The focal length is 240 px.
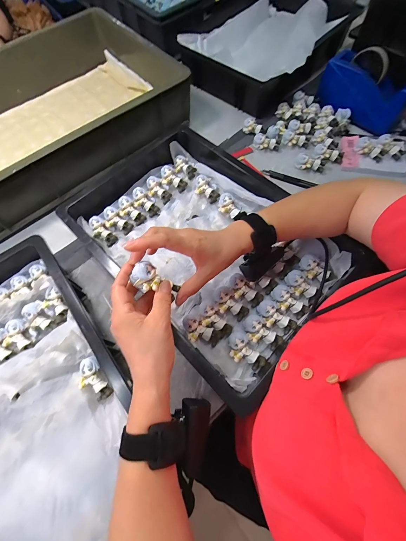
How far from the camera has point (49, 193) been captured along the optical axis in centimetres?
50.7

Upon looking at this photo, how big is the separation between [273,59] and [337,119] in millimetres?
213

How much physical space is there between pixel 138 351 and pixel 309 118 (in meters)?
0.622

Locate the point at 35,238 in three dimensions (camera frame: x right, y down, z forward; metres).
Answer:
(-0.283, -0.054, 0.409)

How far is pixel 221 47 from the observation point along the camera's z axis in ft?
1.959

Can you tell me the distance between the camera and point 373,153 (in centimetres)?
52.1

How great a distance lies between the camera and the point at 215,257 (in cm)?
31.3

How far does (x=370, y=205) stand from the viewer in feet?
1.043

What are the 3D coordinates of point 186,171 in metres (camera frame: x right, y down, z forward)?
(-0.035, -0.212, 0.519)

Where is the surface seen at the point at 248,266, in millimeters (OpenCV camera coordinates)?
(70, -6, 372)

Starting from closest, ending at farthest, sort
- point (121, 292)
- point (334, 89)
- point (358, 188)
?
point (121, 292) < point (358, 188) < point (334, 89)

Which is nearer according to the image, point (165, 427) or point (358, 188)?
point (165, 427)

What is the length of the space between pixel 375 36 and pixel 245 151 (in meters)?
0.295

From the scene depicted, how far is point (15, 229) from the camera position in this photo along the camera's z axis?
0.512 meters

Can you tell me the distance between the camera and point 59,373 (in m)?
0.365

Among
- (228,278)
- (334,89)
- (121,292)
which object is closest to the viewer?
(121,292)

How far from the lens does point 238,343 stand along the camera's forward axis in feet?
1.186

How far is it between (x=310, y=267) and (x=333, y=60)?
1.448ft

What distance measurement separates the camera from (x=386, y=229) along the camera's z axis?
284 millimetres

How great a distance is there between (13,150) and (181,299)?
0.606 meters

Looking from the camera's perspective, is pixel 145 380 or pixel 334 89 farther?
pixel 334 89

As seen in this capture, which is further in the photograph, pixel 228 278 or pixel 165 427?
pixel 228 278

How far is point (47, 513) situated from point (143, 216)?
45.2 cm
